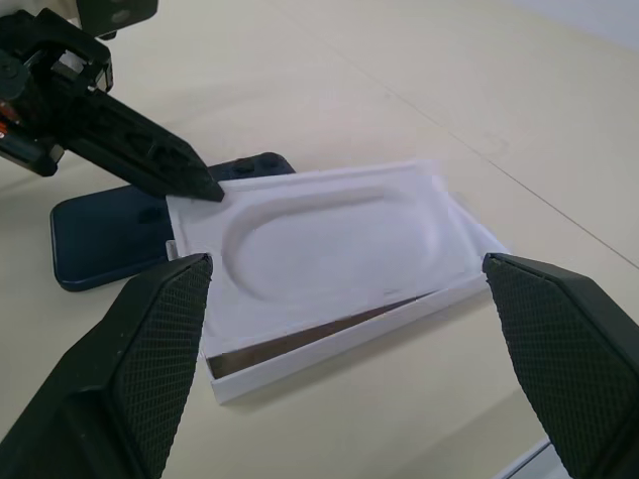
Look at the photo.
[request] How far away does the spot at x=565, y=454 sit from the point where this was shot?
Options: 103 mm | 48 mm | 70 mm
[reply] 70 mm
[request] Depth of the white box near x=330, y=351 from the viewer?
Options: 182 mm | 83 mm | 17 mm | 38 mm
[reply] 182 mm
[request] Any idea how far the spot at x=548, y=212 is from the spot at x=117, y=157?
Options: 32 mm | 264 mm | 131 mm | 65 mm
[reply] 264 mm
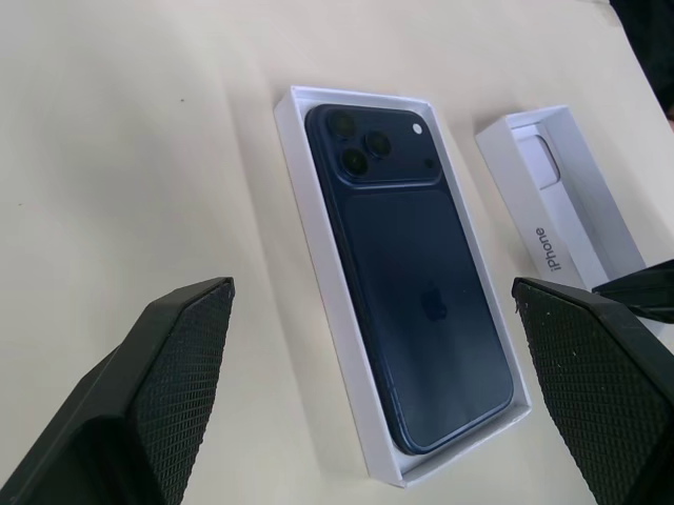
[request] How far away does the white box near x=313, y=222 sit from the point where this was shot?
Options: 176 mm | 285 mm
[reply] 176 mm
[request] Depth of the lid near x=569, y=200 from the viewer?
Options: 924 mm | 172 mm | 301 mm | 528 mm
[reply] 301 mm
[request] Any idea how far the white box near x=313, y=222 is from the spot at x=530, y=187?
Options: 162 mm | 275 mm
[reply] 162 mm
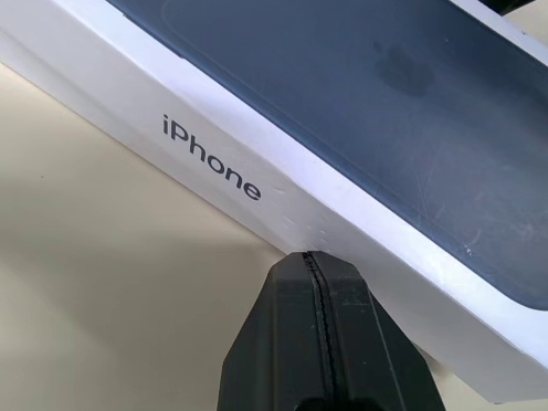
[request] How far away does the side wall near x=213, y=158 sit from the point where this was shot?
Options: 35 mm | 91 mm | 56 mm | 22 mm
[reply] 91 mm
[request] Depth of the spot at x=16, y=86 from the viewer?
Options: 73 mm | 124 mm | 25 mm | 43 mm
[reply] 124 mm
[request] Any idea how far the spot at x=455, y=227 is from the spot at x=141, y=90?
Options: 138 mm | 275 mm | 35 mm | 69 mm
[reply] 69 mm
